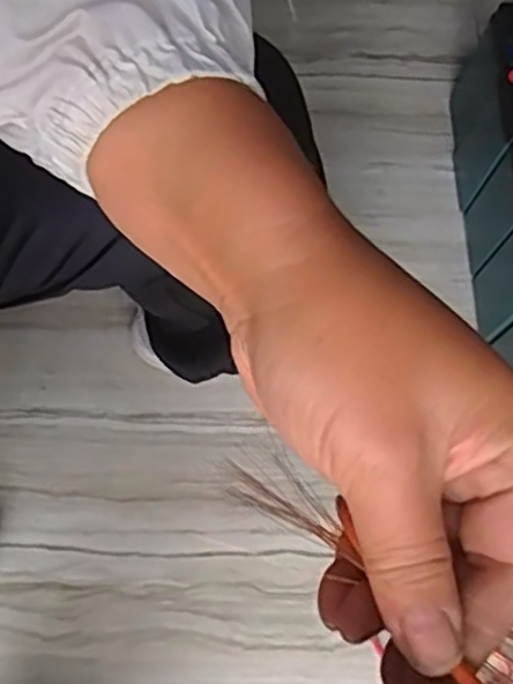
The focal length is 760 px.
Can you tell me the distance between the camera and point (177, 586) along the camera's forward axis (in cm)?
71.6

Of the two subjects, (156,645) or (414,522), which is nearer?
(414,522)

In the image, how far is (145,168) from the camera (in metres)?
0.242

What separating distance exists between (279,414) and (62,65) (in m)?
0.134

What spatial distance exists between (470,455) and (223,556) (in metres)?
0.549

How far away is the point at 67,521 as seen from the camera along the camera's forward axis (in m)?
0.728

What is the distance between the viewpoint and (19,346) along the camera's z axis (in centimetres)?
77.6

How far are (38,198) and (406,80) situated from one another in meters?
0.675

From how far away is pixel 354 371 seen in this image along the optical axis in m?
0.199

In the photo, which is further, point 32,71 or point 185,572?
point 185,572

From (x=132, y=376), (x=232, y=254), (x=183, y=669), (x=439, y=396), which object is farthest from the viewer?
(x=132, y=376)

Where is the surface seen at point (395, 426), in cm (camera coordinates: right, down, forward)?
(3.5, 2.1, 19.9)

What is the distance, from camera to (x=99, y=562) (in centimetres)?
72.0

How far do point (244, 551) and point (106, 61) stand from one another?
0.568m

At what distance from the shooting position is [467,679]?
203 mm

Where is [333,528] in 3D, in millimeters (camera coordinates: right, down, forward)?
(71, 172, 731)

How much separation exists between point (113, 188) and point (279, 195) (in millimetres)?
68

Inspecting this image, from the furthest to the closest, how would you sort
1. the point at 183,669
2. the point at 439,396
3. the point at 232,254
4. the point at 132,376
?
the point at 132,376
the point at 183,669
the point at 232,254
the point at 439,396

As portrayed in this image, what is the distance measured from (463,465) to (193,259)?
102mm

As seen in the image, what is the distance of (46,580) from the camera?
2.338 feet

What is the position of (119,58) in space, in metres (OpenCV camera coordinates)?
(-0.045, -0.093, 0.239)

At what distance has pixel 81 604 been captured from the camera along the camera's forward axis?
27.85 inches

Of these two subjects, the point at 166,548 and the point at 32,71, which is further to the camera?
the point at 166,548
